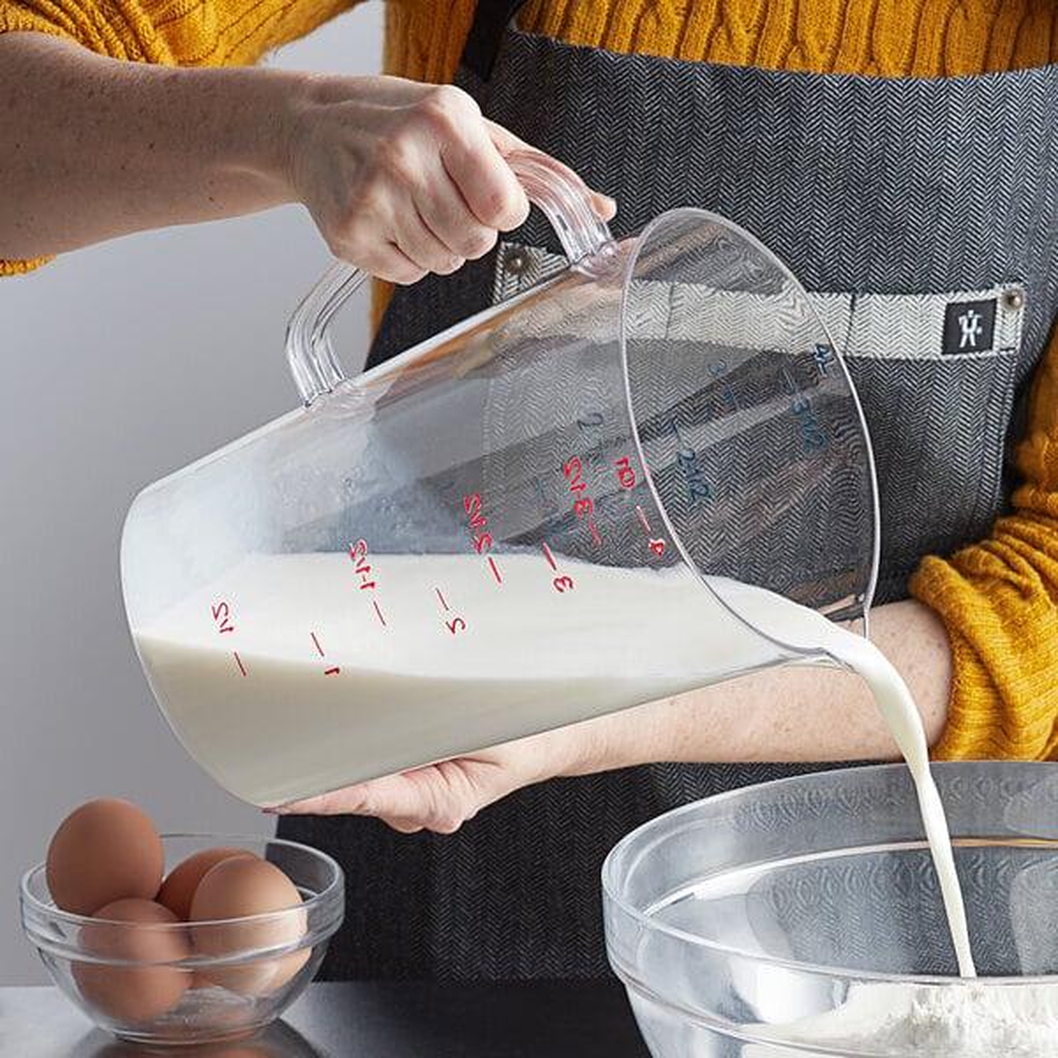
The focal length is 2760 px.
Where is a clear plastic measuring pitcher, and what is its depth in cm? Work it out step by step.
Location: (508, 515)
Endpoints: (149, 674), (841, 367)
Apparent size = √((841 - 149)² + (674 - 367)²) = 757 px
Real size ≈ 27.0 cm
Depth = focal length · real size / apparent size = 2760 · 27.0 / 757 = 98.4 cm
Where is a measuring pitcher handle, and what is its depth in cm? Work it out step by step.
Location: (346, 277)
Endpoints: (286, 348), (589, 193)
Apparent size = √((589 - 286)² + (348 - 193)²) = 340 px
Real size ≈ 12.1 cm
Depth = focal length · real size / apparent size = 2760 · 12.1 / 340 = 98.2 cm
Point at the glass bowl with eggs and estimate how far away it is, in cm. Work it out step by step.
Location: (177, 923)
Endpoints: (22, 905), (325, 940)
Apparent size = √((325 - 22)² + (940 - 905)²) = 305 px
Real size ≈ 12.0 cm
Depth = focal length · real size / apparent size = 2760 · 12.0 / 305 = 108.6 cm
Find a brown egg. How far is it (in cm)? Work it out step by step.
Location: (237, 903)
Endpoints: (231, 857), (267, 991)
Apparent size = √((267 - 231)² + (991 - 857)²) = 139 px
Real size ≈ 5.5 cm
Depth = focal length · real size / apparent size = 2760 · 5.5 / 139 = 109.2 cm
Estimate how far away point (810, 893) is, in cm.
109.9
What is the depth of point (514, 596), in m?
0.943
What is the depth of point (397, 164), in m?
0.925
